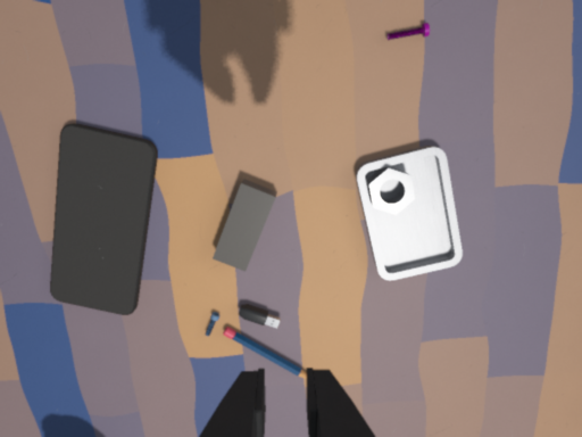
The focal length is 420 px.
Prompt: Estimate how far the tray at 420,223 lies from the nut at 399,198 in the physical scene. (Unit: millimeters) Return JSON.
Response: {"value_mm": 34}

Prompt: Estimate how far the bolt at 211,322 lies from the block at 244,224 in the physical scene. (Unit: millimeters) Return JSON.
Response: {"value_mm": 103}

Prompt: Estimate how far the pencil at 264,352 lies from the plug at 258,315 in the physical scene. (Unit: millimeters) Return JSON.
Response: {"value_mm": 40}

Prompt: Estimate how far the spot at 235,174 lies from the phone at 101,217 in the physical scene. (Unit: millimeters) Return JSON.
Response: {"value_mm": 118}

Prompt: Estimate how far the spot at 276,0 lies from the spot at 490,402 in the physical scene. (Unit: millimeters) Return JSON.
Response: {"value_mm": 400}

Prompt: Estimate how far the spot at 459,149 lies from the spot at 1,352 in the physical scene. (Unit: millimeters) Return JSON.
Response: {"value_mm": 452}

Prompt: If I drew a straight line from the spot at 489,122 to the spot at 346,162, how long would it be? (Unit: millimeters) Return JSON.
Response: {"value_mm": 114}

